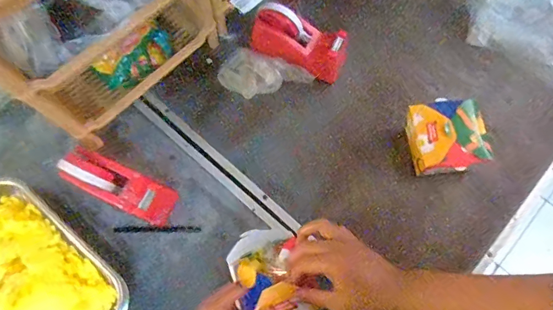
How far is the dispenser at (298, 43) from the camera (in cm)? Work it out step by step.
Edges: (253, 22), (345, 61)
Real span across the view ≈ 16.5 cm
Apparent span = √((345 − 253)² + (61 − 22)²) = 100 px
Focal length ≈ 410 px
Depth = focal length × real span / apparent span = 410 × 16.5 / 100 = 67.7 cm
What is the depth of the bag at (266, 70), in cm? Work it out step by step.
Edges: (229, 56), (312, 82)
Real span across the view ≈ 14.7 cm
Apparent span = √((312 − 229)² + (82 − 56)²) = 87 px
Depth = focal length × real span / apparent span = 410 × 14.7 / 87 = 69.3 cm
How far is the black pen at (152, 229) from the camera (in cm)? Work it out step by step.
Edges: (113, 229), (201, 228)
Real span across the view ≈ 13.7 cm
Apparent span = √((201 − 113)² + (229 − 228)²) = 88 px
Depth = focal length × real span / apparent span = 410 × 13.7 / 88 = 63.8 cm
